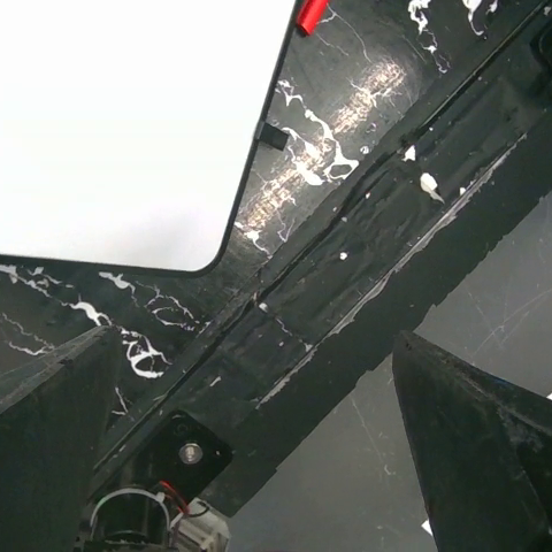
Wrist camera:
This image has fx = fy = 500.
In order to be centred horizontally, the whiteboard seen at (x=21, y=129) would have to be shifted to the right.
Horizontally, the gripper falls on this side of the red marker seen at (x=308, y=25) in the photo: left
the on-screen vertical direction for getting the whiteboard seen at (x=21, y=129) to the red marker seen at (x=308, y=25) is up
